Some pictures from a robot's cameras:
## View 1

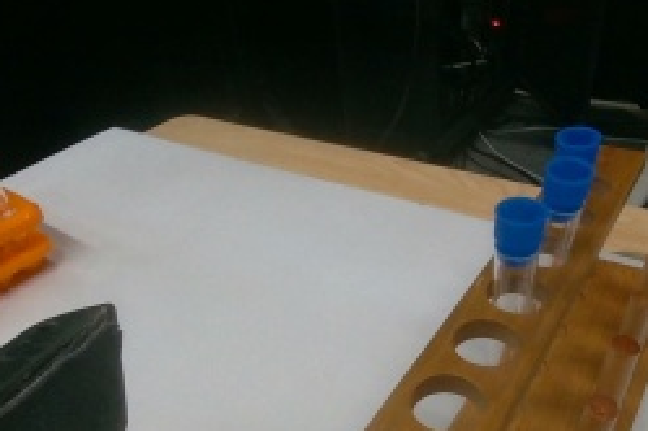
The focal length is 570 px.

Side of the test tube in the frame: right.
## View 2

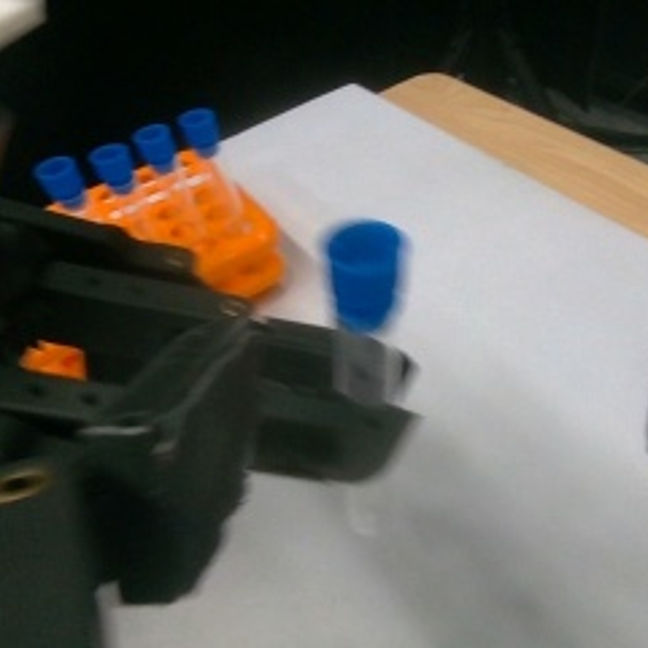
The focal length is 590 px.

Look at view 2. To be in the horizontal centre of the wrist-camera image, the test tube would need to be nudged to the right.
